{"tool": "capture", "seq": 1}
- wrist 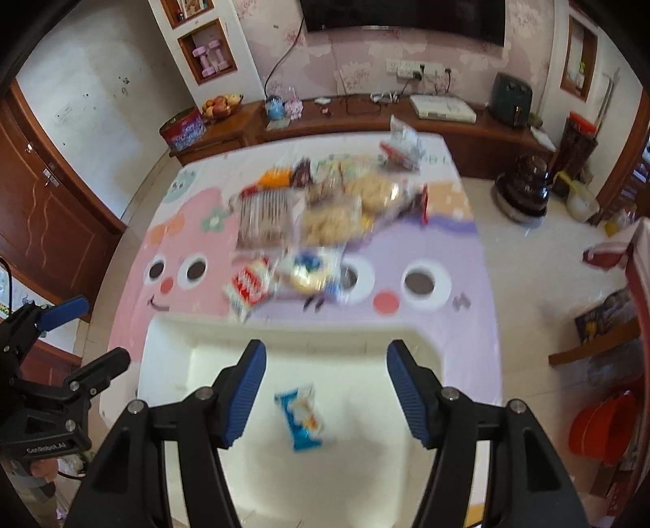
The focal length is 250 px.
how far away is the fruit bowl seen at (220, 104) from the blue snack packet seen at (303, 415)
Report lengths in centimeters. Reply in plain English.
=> Somewhere around 144.3cm.
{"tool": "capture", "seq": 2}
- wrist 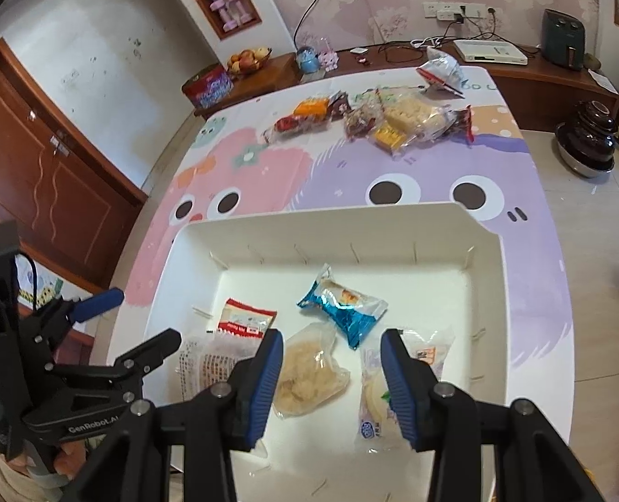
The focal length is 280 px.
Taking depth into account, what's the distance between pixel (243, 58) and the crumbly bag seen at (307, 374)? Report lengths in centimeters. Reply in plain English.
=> Straight line: 148.6cm.
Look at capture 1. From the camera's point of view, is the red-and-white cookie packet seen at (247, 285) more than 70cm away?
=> No.
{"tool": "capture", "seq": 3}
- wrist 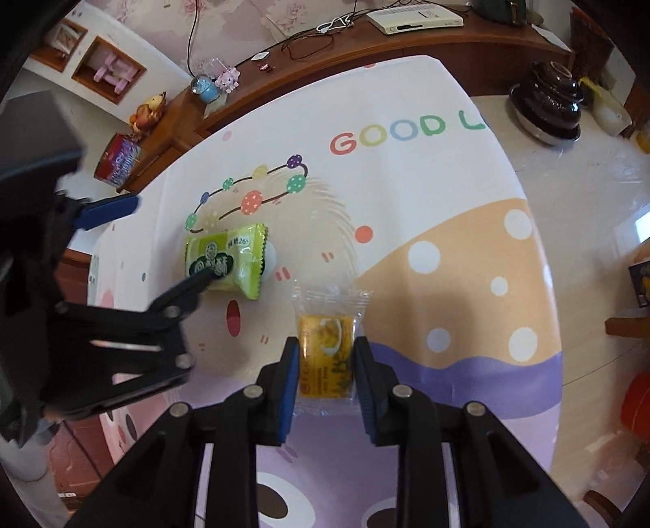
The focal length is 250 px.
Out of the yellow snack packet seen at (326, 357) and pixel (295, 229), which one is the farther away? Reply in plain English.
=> My answer is pixel (295, 229).
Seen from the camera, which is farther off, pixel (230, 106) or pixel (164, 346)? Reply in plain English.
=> Pixel (230, 106) is the more distant one.
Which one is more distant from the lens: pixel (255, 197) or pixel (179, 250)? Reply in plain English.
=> My answer is pixel (179, 250).
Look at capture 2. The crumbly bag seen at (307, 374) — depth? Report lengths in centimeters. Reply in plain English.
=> 22.2cm, roughly.
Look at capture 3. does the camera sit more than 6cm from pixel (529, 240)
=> Yes.
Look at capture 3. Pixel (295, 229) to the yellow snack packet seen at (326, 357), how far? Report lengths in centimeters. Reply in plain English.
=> Approximately 8.5cm.
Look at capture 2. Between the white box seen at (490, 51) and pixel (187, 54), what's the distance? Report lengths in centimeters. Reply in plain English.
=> Roughly 275.6cm.
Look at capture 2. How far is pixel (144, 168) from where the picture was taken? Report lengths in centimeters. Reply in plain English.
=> It's 205.2cm away.
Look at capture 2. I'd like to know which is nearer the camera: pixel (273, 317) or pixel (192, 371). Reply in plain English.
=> Pixel (192, 371) is the nearer one.
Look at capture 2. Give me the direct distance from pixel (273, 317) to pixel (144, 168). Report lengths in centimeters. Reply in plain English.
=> About 238.3cm, straight-line.
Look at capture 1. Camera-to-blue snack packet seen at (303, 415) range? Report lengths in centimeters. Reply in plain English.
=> Around 23.3cm.
